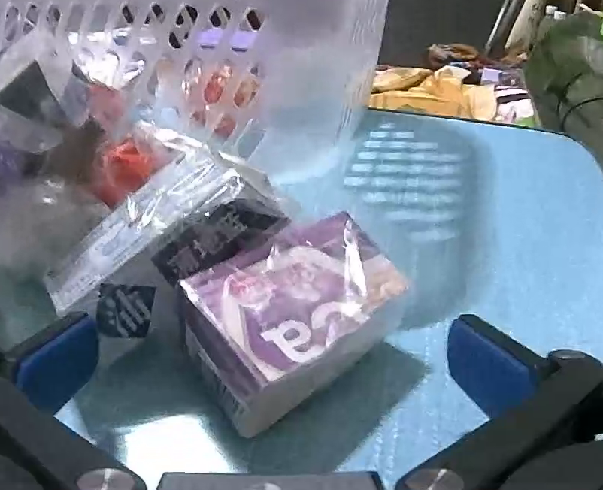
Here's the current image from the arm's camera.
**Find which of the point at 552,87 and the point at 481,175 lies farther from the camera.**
The point at 552,87 is farther.

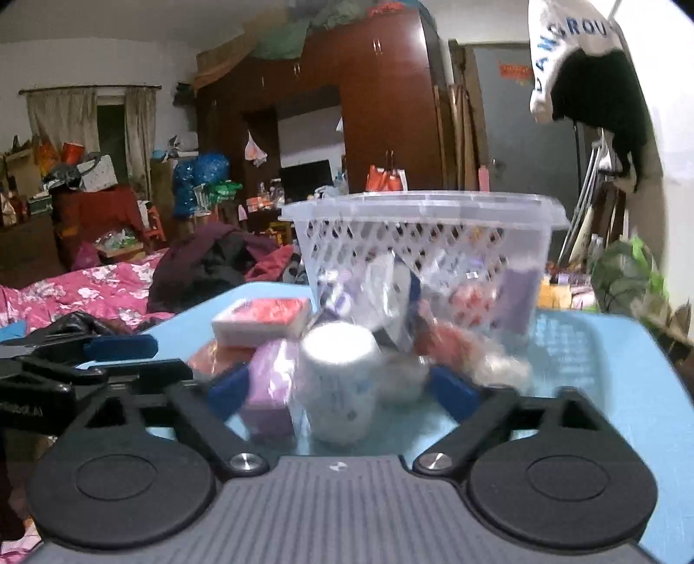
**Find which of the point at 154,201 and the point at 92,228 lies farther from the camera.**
The point at 154,201 is farther.

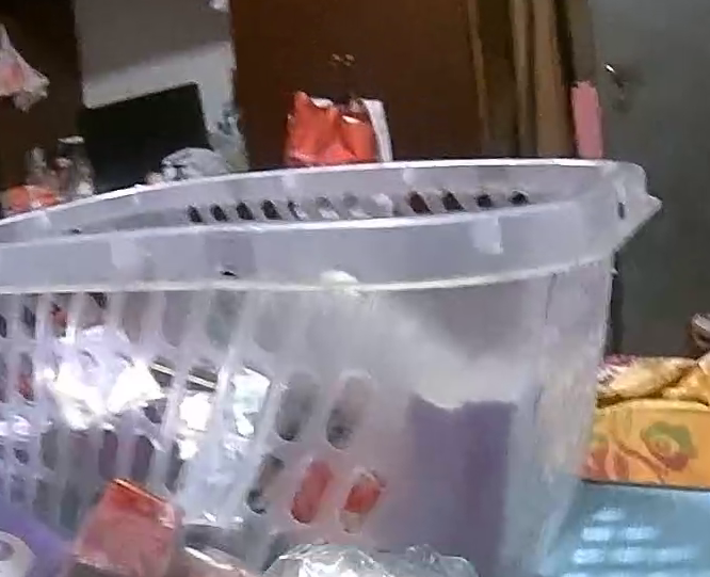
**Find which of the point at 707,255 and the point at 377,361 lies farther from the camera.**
The point at 707,255 is farther.

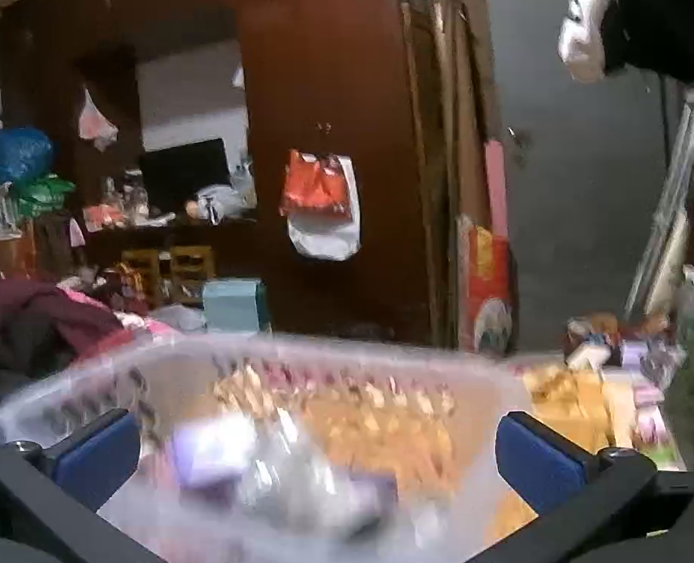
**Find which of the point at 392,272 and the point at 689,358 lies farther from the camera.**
The point at 392,272 is farther.

